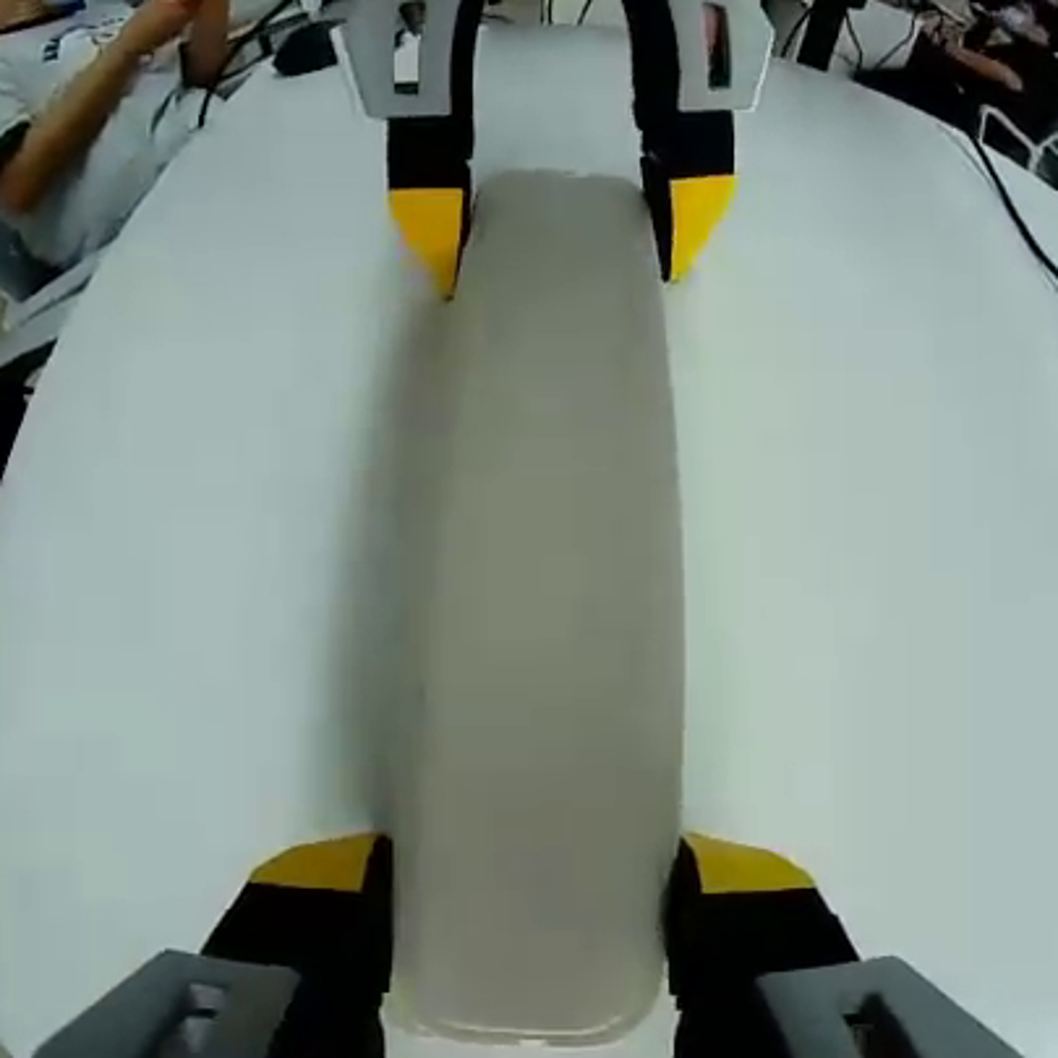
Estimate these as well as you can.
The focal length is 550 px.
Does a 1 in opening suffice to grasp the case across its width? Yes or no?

no

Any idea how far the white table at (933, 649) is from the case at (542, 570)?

Somewhere around 4.8 in.

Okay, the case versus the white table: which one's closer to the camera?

It's the case.

